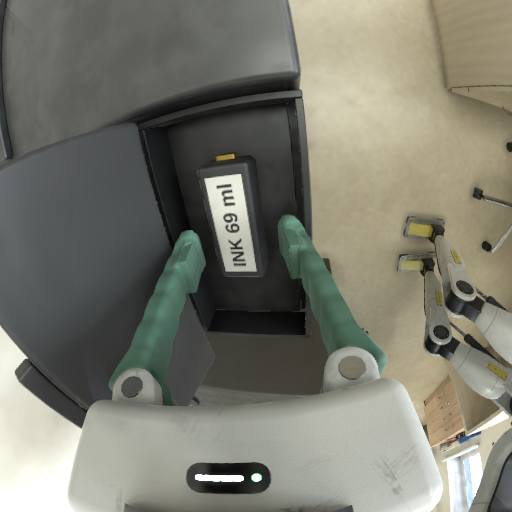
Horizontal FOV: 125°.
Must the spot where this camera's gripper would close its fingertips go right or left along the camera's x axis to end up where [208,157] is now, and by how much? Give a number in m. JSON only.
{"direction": "left", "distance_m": 0.031}

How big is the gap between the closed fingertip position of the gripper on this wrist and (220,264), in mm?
53

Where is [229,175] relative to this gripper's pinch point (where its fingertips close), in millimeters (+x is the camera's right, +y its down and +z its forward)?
(-8, -52, -5)

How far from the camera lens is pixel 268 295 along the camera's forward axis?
27.6 centimetres

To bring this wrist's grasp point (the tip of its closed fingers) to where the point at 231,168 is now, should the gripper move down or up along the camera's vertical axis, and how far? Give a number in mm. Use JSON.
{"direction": "up", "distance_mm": 56}

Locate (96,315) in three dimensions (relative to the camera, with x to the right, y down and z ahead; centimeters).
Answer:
(-9.0, 3.4, 10.8)

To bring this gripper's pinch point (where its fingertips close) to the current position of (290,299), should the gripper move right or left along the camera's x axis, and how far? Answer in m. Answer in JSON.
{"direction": "right", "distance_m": 0.053}

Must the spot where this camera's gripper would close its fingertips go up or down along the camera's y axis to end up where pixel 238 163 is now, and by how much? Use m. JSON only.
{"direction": "up", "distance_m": 0.060}

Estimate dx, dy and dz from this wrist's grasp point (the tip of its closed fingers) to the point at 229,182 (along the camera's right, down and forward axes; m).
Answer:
(-0.008, -0.047, -0.002)

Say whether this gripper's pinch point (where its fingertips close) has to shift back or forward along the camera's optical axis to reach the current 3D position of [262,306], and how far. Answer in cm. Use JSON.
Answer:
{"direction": "forward", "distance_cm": 11.2}

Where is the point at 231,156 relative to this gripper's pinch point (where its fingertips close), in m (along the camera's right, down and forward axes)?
(-0.008, -0.070, 0.000)

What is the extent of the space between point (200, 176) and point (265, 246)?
91mm

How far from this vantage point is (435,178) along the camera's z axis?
0.79 m

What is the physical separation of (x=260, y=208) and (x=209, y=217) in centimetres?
4.6

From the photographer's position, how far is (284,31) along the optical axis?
84 millimetres

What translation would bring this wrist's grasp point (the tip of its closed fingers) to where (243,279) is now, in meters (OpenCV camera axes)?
(-0.002, 0.037, 0.093)

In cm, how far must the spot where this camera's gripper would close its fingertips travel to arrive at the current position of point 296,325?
14.1

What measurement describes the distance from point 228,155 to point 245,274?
0.11m

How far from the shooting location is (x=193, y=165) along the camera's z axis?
0.670 ft

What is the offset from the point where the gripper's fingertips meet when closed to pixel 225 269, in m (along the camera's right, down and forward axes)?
(-0.017, 0.023, 0.045)
